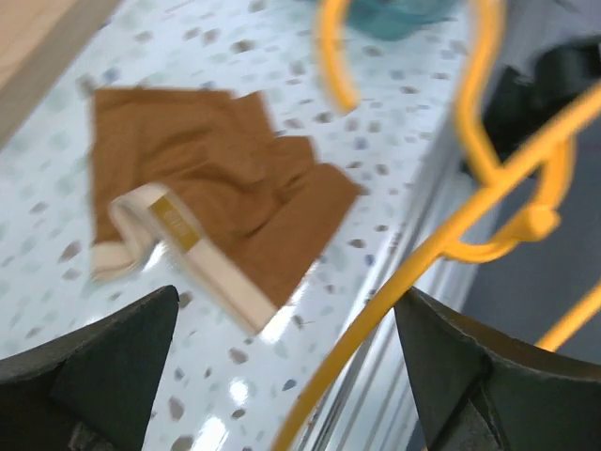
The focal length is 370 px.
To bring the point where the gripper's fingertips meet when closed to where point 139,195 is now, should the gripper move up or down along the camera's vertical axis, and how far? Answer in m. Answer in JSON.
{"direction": "up", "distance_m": 0.054}

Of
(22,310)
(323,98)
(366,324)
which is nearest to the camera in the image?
(366,324)

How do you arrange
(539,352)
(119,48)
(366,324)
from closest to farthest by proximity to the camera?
(539,352)
(366,324)
(119,48)

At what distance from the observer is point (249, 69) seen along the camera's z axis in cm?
43.4

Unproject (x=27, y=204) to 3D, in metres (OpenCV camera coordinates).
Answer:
(-0.265, -0.023, 0.343)

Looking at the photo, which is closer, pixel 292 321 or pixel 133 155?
pixel 133 155

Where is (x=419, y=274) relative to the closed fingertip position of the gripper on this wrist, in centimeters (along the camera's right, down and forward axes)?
(4.7, -0.8, -2.1)

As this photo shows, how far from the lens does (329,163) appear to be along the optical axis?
0.44m

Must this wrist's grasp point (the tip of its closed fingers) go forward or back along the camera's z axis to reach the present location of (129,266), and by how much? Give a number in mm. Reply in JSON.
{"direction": "forward", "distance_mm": 196}

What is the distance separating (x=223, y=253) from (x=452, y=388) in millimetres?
315

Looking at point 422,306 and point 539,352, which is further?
point 422,306

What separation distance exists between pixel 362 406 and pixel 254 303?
0.17 meters

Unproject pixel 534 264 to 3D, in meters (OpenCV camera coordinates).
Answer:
(0.316, 0.050, 0.502)

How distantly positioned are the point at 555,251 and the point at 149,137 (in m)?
0.55

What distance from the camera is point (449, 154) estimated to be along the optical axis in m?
0.50

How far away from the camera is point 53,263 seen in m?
0.34

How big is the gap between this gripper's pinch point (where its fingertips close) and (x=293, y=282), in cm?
25.3

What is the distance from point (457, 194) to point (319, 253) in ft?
0.71

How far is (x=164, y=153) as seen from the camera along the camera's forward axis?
14.94 inches

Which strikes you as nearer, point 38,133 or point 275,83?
point 38,133

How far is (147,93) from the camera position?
1.235 feet

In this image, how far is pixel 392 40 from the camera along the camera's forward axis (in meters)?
0.50

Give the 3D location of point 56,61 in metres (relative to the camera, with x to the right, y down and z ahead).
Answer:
(-0.244, -0.163, 0.354)

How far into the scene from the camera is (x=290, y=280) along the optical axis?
397mm

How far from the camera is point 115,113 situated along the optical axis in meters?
0.37

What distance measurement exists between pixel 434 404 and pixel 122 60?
1.438 feet

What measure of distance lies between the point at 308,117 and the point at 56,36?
0.26 metres
